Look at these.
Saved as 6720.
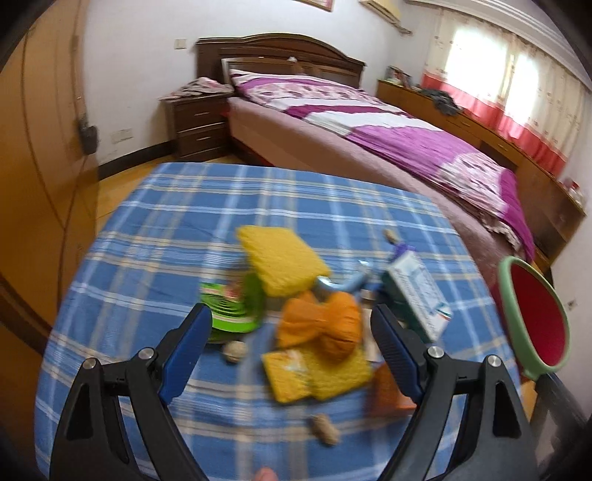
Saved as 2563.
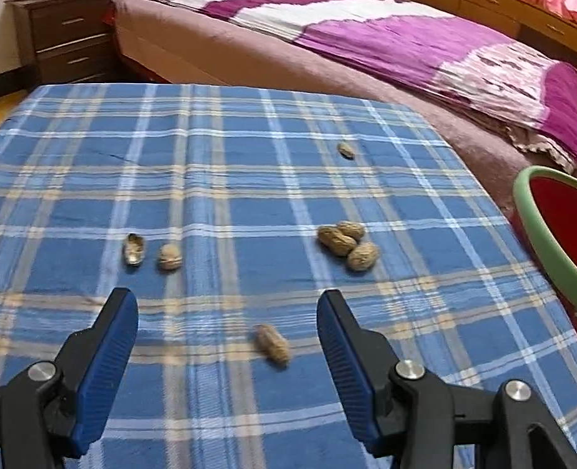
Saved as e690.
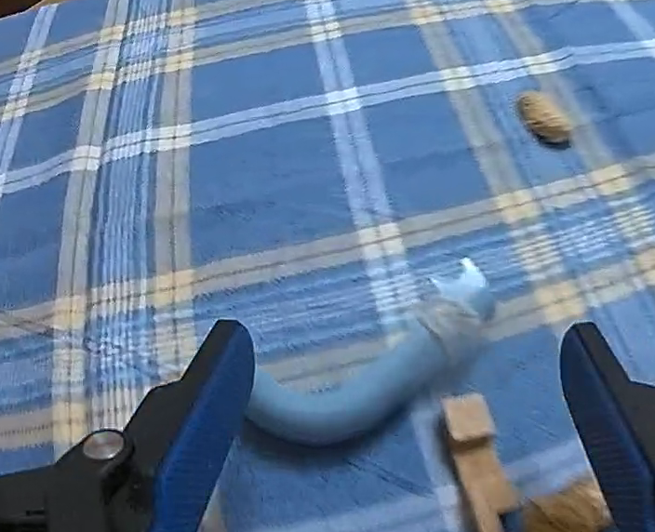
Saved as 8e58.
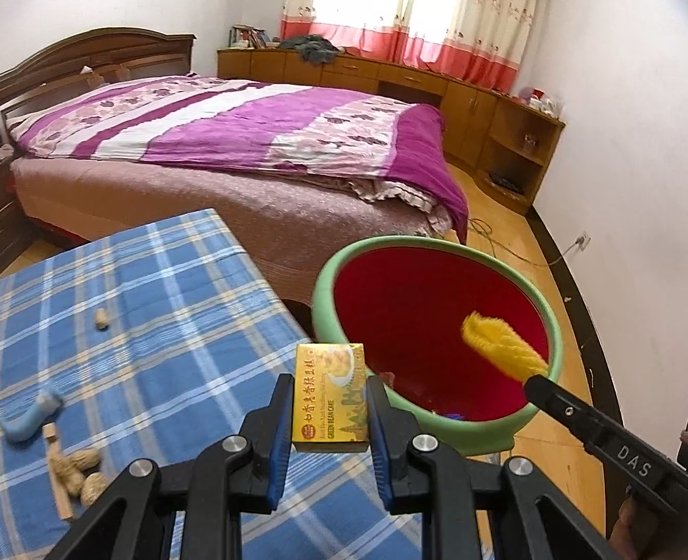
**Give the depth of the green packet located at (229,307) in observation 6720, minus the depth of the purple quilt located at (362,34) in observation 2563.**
-793 millimeters

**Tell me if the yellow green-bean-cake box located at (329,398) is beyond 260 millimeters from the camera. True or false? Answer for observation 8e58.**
false

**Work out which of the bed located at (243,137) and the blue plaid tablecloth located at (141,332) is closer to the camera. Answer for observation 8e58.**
the blue plaid tablecloth

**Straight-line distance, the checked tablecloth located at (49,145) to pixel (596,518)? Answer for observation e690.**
233 millimeters

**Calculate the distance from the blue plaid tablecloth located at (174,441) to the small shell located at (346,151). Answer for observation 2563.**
329 millimeters

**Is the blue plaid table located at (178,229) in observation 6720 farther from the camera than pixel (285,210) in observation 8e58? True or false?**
false

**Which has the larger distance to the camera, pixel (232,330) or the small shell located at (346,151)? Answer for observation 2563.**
the small shell located at (346,151)

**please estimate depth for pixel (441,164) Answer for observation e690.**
195 millimeters

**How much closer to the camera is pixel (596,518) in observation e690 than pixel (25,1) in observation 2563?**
995 millimeters

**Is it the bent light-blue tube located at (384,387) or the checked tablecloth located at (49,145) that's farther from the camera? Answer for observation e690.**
the checked tablecloth

